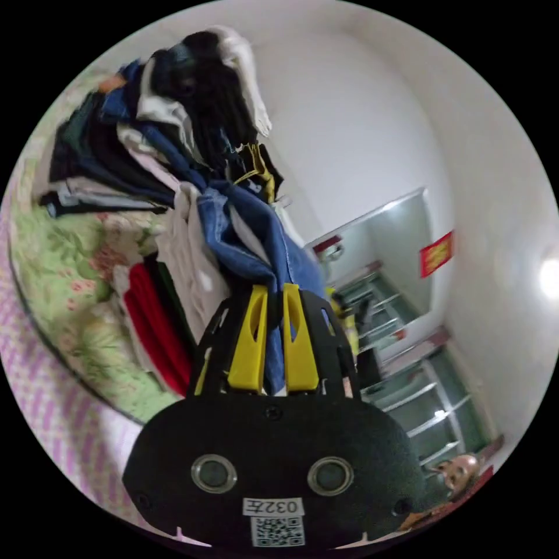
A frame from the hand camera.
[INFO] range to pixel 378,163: 1.28m
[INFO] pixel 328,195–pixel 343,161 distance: 0.40m
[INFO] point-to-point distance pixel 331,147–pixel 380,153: 0.57m
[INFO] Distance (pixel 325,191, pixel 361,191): 0.41m
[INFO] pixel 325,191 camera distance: 1.47m
